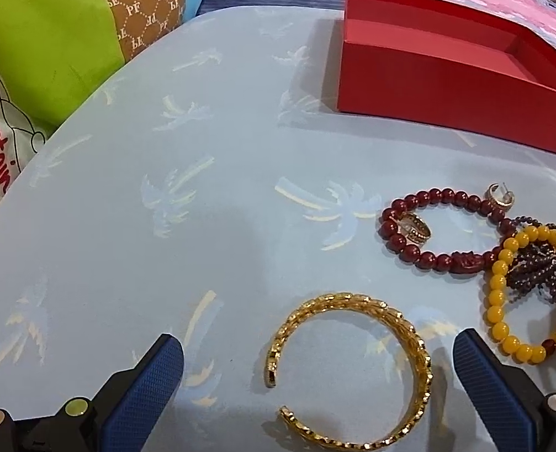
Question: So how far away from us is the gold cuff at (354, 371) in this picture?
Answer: Roughly 111 mm

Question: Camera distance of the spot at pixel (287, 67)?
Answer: Roughly 260 mm

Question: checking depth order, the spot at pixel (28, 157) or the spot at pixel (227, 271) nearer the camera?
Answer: The spot at pixel (227, 271)

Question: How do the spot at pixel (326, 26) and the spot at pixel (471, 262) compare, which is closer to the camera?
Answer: The spot at pixel (471, 262)

